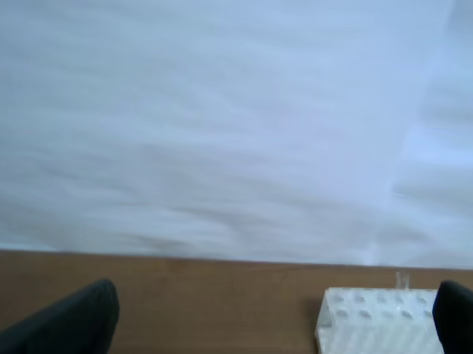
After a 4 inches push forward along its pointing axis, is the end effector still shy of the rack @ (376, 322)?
yes
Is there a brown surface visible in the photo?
Yes, there is.
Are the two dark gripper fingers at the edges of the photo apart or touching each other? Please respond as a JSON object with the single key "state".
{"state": "apart"}
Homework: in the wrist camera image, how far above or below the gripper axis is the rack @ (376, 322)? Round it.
10 inches down
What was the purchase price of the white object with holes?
The photo cannot show its price.
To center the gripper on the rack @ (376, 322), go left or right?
right
